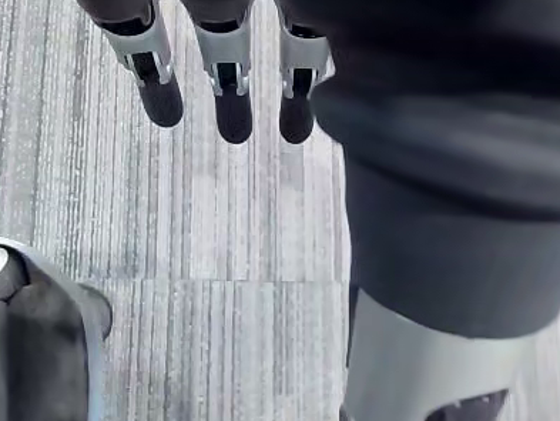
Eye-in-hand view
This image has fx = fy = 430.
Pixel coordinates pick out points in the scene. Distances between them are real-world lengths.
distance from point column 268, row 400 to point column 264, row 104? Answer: 337 millimeters.
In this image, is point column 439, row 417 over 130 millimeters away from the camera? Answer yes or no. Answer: No.
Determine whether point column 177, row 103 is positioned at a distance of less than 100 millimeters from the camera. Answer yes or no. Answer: No.
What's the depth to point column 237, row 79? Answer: 152 millimeters.
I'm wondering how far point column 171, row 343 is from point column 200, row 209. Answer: 139 millimeters.
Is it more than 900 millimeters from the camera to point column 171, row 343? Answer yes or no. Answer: No.
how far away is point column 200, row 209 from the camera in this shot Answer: 477 millimeters.
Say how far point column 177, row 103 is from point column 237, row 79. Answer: 29 millimeters.
